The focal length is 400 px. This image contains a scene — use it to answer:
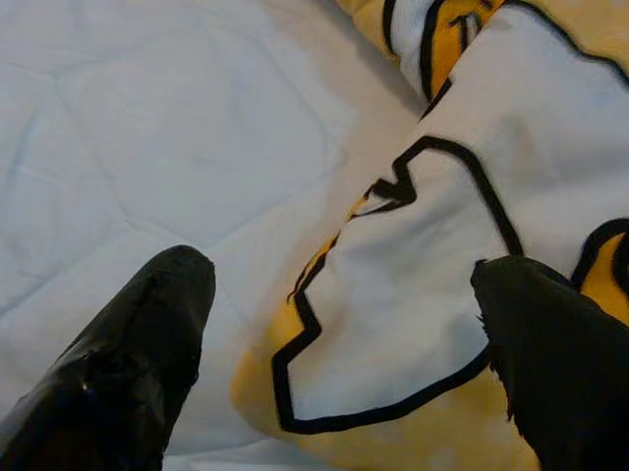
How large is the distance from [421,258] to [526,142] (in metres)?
0.060

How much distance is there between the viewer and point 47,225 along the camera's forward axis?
18.1 centimetres

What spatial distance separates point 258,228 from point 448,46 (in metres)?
0.120

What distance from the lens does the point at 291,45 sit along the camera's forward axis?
23.0cm

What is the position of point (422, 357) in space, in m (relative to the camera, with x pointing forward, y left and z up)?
(0.154, -0.042, -0.048)

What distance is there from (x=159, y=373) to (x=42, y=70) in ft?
0.696

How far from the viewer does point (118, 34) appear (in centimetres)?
22.2

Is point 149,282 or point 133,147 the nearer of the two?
point 149,282

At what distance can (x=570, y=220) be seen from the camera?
0.150 meters

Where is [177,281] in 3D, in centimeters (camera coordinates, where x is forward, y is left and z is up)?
(8.3, 2.8, -1.0)

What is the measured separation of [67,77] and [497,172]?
0.703 ft

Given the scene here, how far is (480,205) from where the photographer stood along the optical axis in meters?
0.154

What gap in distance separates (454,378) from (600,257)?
7.1 centimetres

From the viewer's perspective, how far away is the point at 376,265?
15.5cm

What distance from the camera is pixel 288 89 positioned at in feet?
0.711

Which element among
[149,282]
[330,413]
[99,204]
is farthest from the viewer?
[99,204]

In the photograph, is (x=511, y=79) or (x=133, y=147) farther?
(x=133, y=147)

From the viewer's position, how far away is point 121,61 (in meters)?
0.215

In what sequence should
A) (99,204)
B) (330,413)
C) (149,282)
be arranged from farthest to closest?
(99,204) > (330,413) > (149,282)

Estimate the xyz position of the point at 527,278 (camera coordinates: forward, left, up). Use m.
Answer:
(0.087, -0.047, -0.010)

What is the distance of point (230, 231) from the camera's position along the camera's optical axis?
18.4 centimetres

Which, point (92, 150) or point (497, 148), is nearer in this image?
point (497, 148)

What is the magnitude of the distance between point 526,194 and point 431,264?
0.045m
